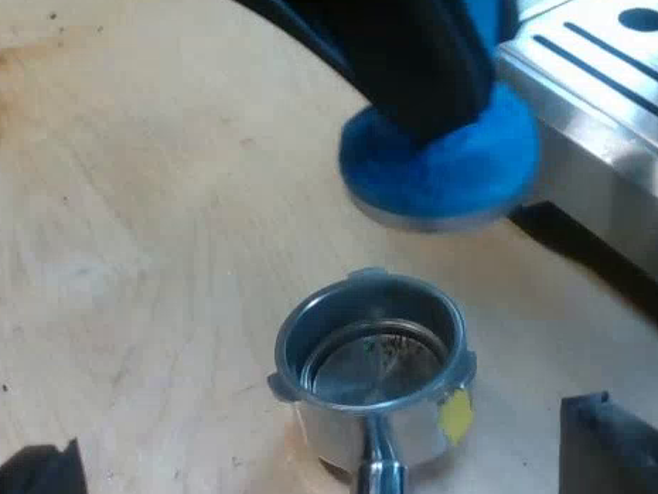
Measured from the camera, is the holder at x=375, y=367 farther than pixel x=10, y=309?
No
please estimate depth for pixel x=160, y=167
About 40.0 centimetres
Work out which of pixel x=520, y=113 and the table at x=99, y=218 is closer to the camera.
Pixel x=520, y=113
